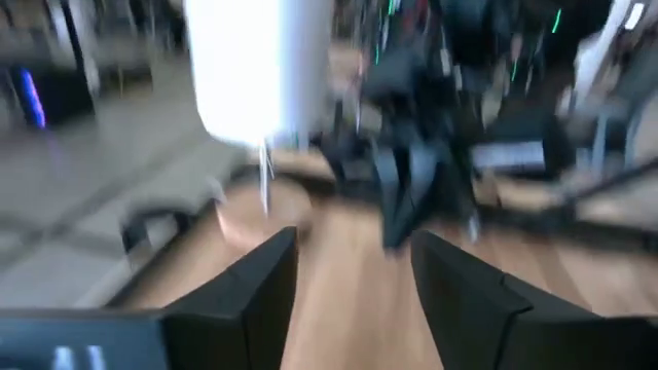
1. Q: in the gripper's frame, how should the end effector translate to align with the tall white cylinder at 259,40 (m)? Roughly is fine. Format: JSON Positive means left and down.
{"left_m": 0.08, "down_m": -0.08}
2. How far does the TCP still need to travel forward to reach the level of the tall white cylinder at 259,40 (m)? Roughly is fine. Format: JSON
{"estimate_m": 0.26}
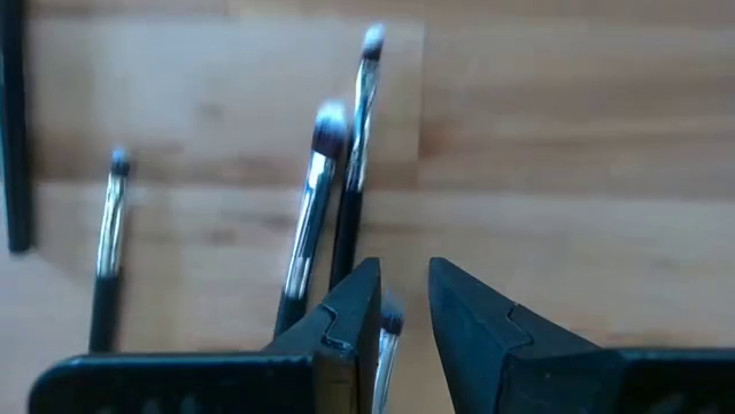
3. Q: in the gripper's frame, how should the end effector translate to align with the thin brush at 103,329 (m)? Roughly is fine. Format: JSON Use signs: + is left and down.
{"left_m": 0.11, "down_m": 0.03}
4. How far does the TCP still need to travel forward to reach the level of the thin brush at 103,329 (m)? Roughly is fine. Format: JSON
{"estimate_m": 0.01}
